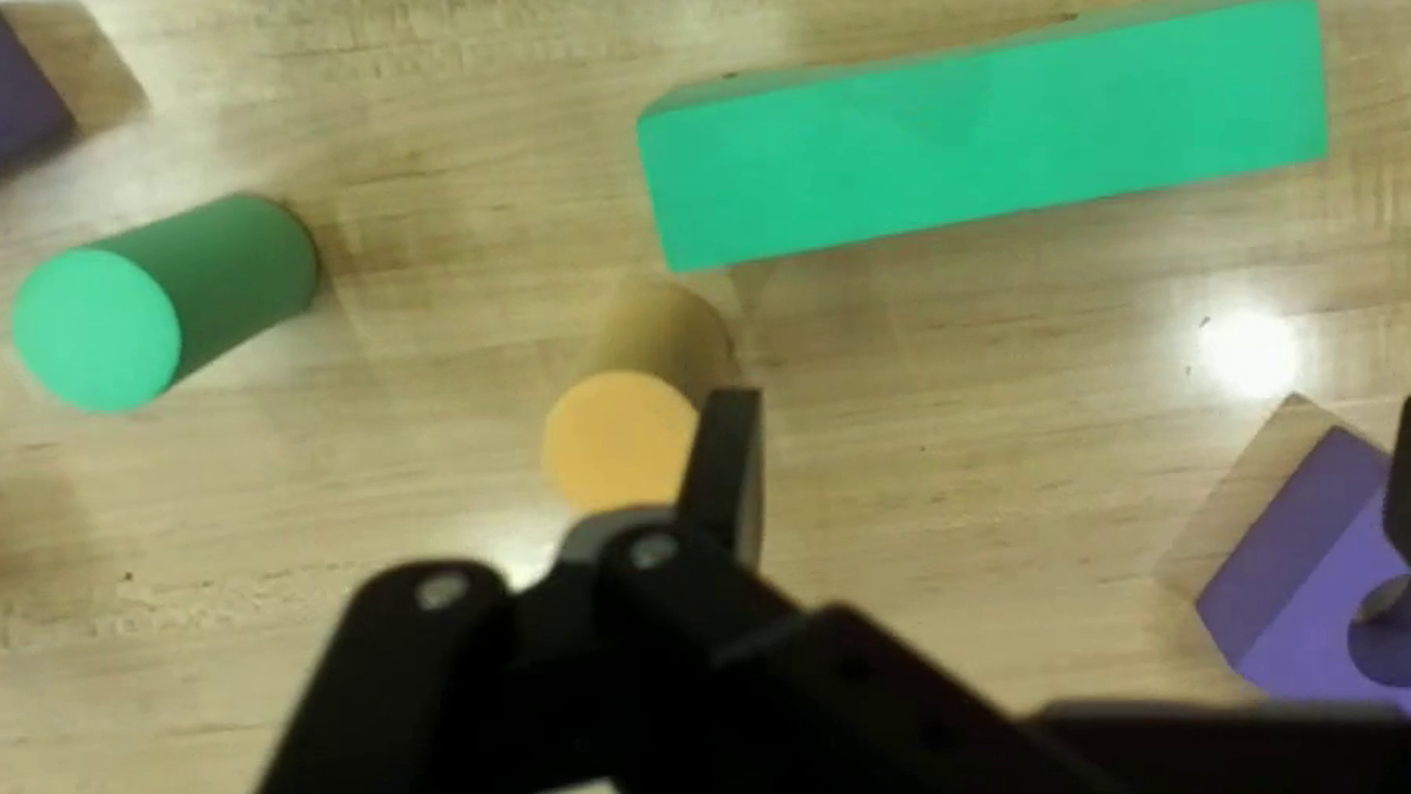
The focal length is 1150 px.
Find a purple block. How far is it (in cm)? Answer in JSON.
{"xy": [1311, 617], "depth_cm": 32.9}
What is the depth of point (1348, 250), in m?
0.34
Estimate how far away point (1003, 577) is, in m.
0.36
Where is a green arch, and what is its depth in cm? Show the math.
Pixel: (979, 129)
Edge pixels: (648, 186), (1322, 65)
Apparent span = √((1322 − 648)² + (186 − 65)²) = 685 px
Physical span ≈ 15.0 cm
Depth = focal length × physical span / apparent span = 1150 × 15.0 / 685 = 25.2 cm
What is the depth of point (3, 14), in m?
0.31
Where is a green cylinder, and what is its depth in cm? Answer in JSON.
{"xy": [161, 304], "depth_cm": 25.8}
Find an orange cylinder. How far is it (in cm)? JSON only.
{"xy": [619, 434], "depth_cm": 26.3}
